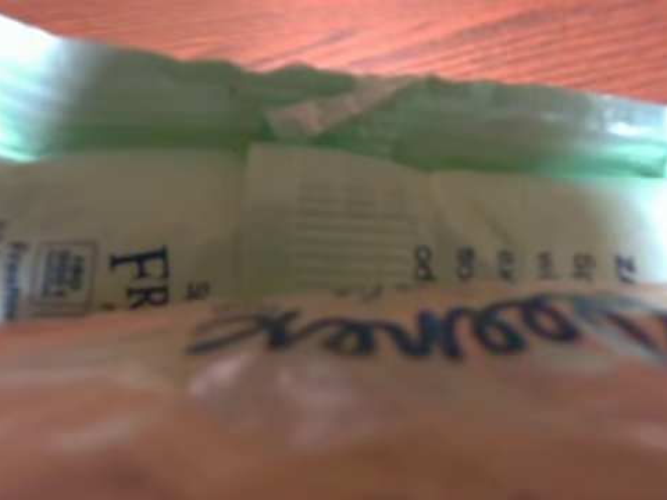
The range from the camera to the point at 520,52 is 37.9 centimeters.
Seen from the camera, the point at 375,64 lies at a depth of 37.2 centimeters.
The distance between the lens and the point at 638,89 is 38.8 centimeters.
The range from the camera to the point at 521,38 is 37.8 centimeters.
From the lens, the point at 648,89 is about 38.9 centimeters away.
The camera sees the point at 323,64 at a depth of 37.0 centimeters.
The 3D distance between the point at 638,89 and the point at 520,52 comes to 11.0 centimeters.
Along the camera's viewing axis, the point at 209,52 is 36.3 centimeters out.
